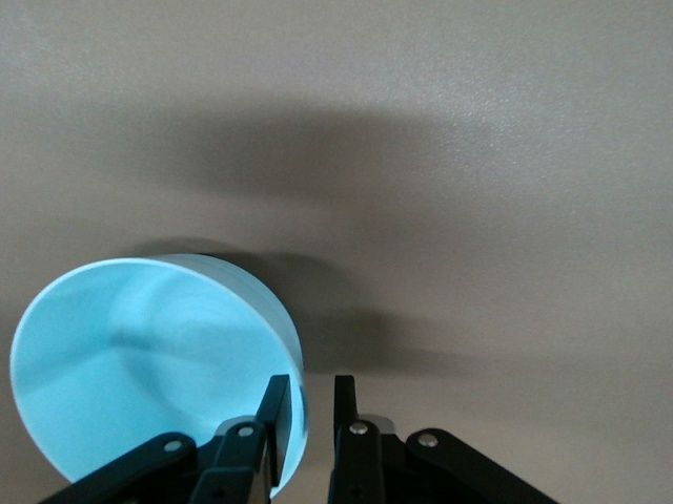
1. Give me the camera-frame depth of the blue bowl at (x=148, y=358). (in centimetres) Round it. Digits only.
21
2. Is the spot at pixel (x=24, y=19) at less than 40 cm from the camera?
yep
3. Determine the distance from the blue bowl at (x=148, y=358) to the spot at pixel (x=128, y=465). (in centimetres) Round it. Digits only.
12
